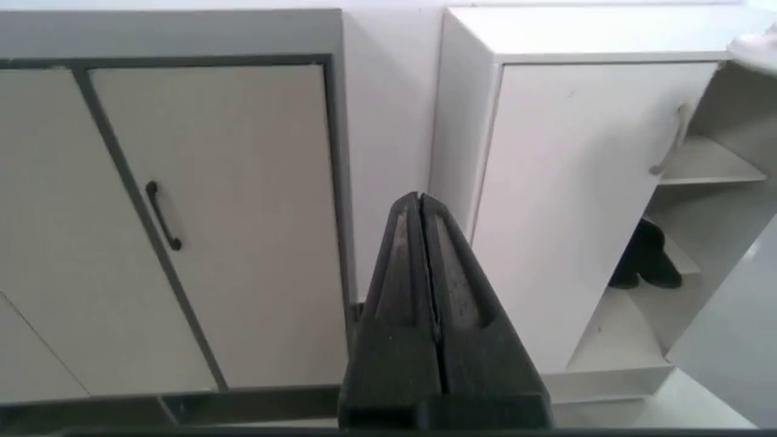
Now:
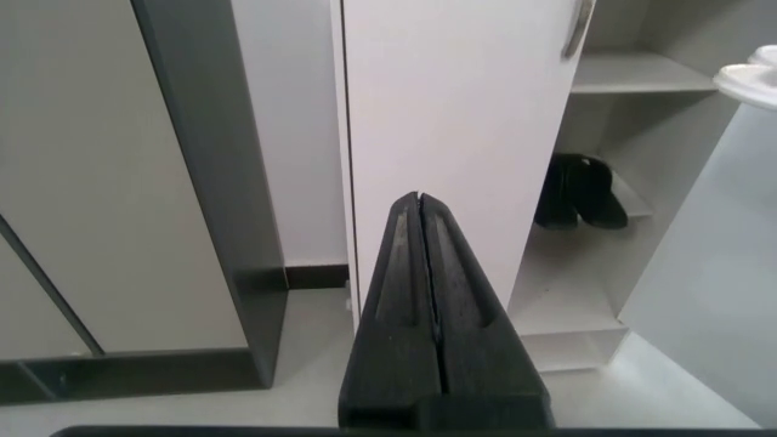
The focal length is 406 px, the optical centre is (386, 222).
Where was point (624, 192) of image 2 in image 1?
[676, 253]
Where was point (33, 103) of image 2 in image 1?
[235, 212]
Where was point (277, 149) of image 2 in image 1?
[368, 209]
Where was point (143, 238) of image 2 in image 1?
[289, 303]
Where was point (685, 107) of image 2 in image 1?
[735, 187]
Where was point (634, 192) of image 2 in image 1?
[685, 253]
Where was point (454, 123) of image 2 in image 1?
[560, 221]
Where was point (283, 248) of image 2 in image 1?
[361, 287]
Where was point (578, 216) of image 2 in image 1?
[640, 277]
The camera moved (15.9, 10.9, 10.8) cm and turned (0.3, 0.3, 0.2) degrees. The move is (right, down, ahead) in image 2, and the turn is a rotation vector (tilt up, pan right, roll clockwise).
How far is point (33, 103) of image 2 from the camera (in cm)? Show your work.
In image 1: (235, 212)
Lens distortion: small
Without the rotation = (235, 212) rotated by (-0.3, -0.3, -0.2) degrees = (233, 215)
Shift in x = 233 - 33 = 200 px
Pixels from centre = 233 - 386 = -153 px
Depth = (focal length · move right - pixels from centre · move ahead) / shift = (406 · 15.9 - (-153) · 10.8) / 200 = (6455.4 - (-1652.4)) / 200 = 8107.8 / 200 = 40.5 cm
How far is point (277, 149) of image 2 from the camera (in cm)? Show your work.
In image 1: (368, 209)
Lens distortion: small
Without the rotation = (368, 209) rotated by (-0.3, -0.3, -0.2) degrees = (366, 211)
Shift in x = 366 - 277 = 89 px
Pixels from centre = 366 - 386 = -20 px
Depth = (focal length · move right - pixels from centre · move ahead) / shift = (406 · 15.9 - (-20) · 10.8) / 89 = (6455.4 - (-216)) / 89 = 6671.4 / 89 = 75.0 cm
